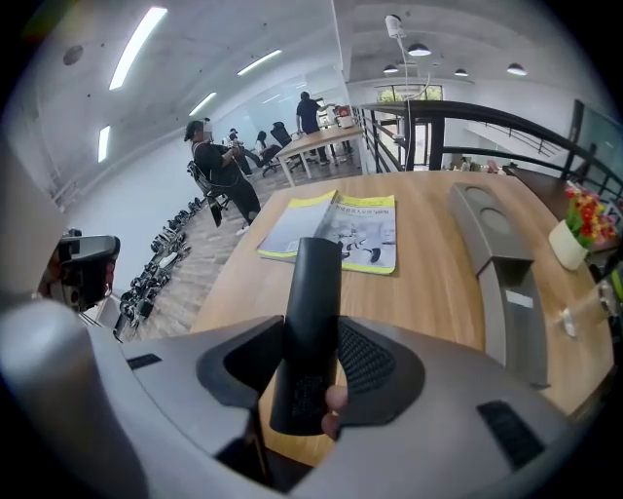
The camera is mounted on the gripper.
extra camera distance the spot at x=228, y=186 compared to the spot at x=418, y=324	134cm
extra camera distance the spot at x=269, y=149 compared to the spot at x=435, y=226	291cm
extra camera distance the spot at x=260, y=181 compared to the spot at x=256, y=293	323cm
